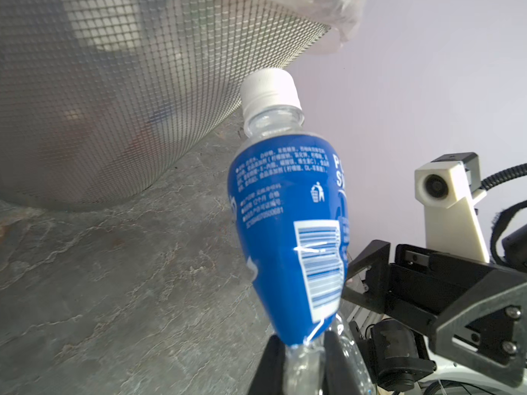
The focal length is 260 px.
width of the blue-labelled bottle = 4.5 cm
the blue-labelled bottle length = 10.0 cm
